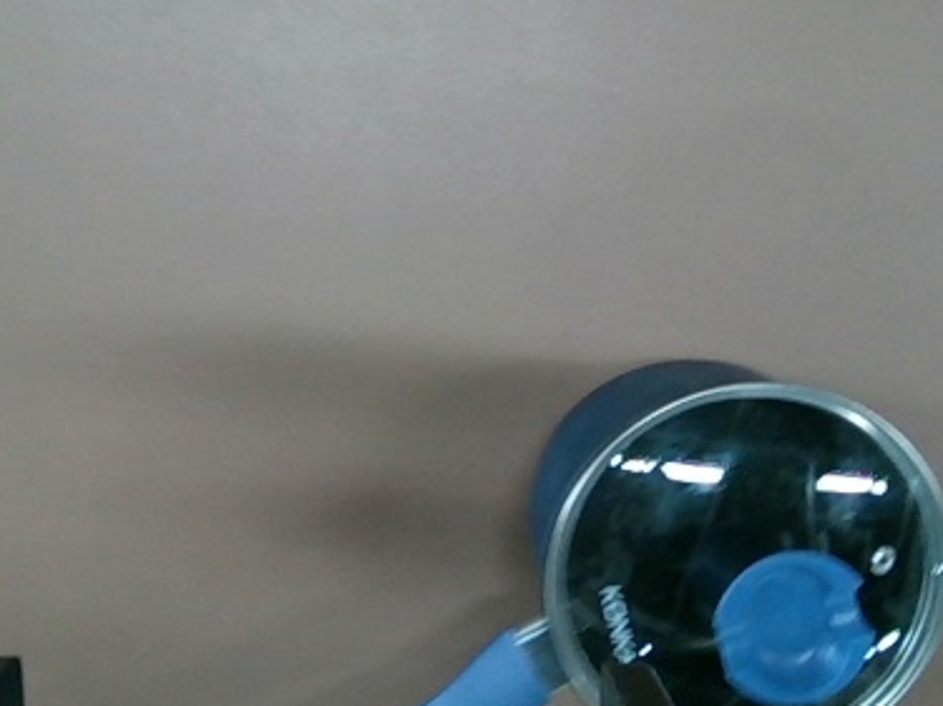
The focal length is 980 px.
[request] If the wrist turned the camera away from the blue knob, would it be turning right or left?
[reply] Left.
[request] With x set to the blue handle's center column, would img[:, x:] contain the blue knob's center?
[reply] Yes.
